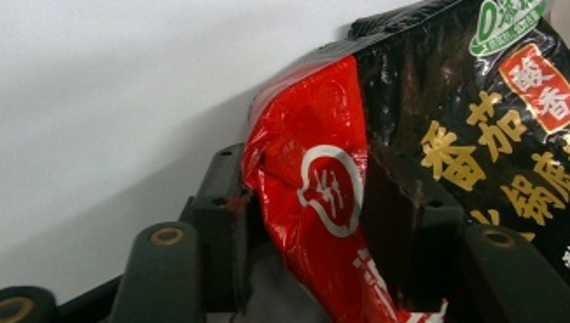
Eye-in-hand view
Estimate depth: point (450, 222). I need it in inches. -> Maybe 2.8 in.
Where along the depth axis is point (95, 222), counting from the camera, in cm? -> 9.4 cm or so.
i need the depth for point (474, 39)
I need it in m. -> About 0.115 m from the camera.
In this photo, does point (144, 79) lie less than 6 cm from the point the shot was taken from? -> no
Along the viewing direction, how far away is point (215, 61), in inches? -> About 4.7 in from the camera.
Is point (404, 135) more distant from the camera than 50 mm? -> yes
